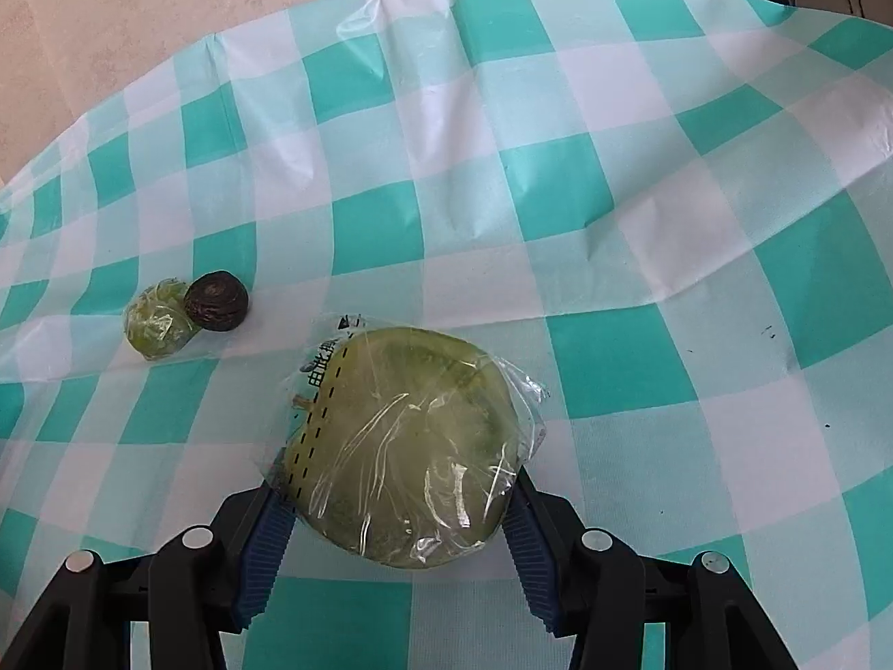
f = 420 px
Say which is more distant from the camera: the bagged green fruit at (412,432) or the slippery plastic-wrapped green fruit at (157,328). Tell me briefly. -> The slippery plastic-wrapped green fruit is the farther one.
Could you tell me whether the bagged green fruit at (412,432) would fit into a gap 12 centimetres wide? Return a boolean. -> true
